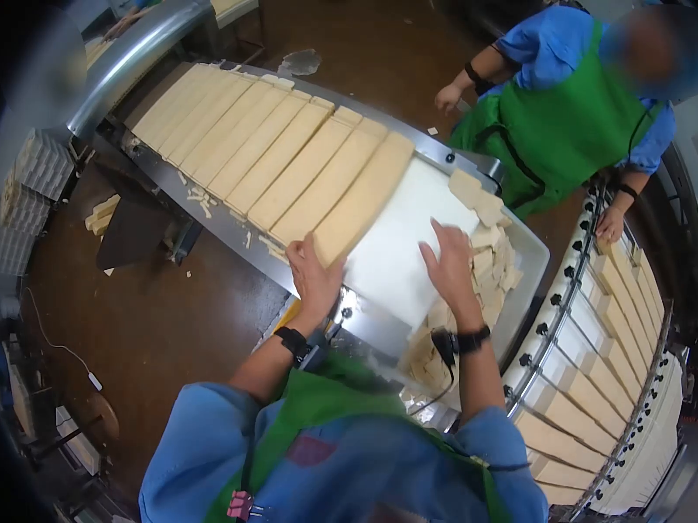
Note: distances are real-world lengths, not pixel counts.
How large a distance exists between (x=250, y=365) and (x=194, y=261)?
4.825 ft

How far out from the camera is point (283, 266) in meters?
0.60

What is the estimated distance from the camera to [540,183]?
606 millimetres

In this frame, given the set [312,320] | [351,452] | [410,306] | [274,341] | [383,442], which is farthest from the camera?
[410,306]

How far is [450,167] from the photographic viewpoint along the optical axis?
645mm

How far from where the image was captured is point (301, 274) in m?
0.51

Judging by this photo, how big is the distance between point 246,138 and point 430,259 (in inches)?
22.22

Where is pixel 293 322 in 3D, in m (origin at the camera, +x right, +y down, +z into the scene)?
(-0.100, 0.109, 0.467)

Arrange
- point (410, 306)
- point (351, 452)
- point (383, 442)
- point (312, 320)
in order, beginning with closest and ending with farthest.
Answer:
1. point (351, 452)
2. point (383, 442)
3. point (312, 320)
4. point (410, 306)

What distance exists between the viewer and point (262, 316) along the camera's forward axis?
5.061ft

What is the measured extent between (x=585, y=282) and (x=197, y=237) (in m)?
2.02

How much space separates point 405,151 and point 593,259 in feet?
2.41

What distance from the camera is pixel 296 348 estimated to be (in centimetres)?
44.5

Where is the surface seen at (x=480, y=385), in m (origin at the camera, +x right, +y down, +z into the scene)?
(0.210, 0.203, 0.366)

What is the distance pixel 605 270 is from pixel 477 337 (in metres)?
0.67

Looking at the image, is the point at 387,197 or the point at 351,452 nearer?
the point at 351,452

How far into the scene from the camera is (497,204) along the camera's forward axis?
0.61 meters

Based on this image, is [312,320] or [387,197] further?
[387,197]

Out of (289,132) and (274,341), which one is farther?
(289,132)

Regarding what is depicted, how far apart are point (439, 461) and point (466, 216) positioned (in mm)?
561

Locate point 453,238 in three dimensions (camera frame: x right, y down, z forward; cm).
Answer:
(18.6, -4.2, 45.4)

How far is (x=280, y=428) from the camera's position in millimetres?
236

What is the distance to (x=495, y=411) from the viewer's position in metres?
0.34
